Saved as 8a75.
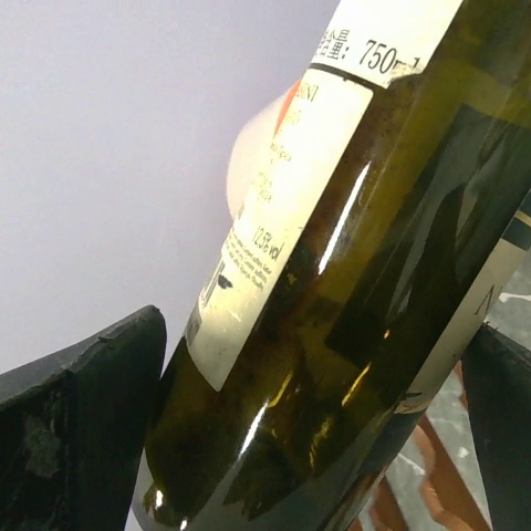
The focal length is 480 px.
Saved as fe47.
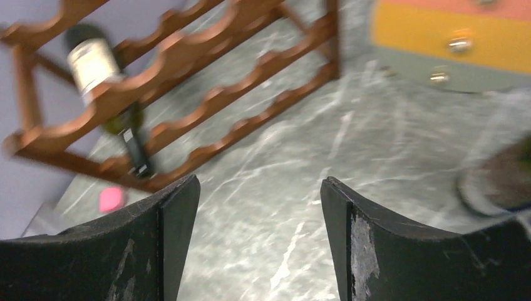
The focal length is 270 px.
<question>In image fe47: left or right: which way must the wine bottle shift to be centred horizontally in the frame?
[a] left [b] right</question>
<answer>[b] right</answer>
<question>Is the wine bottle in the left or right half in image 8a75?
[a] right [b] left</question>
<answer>[a] right</answer>
